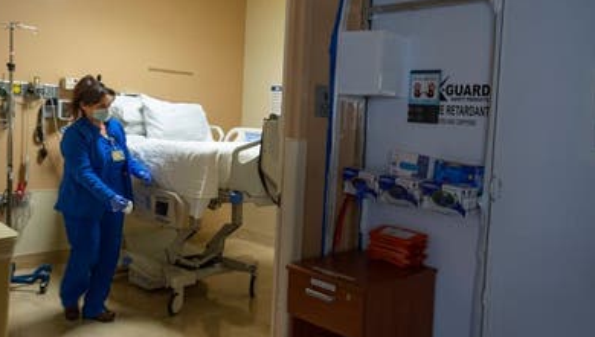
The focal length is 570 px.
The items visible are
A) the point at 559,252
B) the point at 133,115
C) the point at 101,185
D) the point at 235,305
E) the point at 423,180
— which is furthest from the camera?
the point at 133,115

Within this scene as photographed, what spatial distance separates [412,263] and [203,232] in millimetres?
3935

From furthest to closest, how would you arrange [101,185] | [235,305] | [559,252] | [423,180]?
[235,305]
[101,185]
[423,180]
[559,252]

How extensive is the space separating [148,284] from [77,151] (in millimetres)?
1399

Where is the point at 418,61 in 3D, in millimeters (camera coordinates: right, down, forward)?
(597, -521, 2721)

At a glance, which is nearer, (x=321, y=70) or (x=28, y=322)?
(x=321, y=70)

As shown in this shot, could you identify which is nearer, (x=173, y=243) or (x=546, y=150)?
(x=546, y=150)

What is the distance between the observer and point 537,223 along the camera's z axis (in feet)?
7.28

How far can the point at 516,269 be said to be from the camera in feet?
7.52

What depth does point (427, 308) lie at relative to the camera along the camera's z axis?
8.50 ft

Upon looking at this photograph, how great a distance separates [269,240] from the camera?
20.1ft

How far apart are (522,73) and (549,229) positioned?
2.15 feet

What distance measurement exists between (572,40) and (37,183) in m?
4.61

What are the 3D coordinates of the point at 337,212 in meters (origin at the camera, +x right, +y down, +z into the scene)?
(0.22, 0.23, 2.97)

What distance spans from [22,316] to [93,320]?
1.51 feet

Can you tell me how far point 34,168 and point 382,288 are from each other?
3.92 m

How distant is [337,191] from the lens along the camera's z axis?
2.96 metres

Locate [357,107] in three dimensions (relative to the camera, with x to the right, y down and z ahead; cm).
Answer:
(32, -32, 297)

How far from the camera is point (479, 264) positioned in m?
2.43

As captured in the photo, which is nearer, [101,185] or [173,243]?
[101,185]

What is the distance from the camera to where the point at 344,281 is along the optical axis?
237 centimetres

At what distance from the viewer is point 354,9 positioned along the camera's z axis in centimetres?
292

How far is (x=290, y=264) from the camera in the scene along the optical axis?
8.78 ft
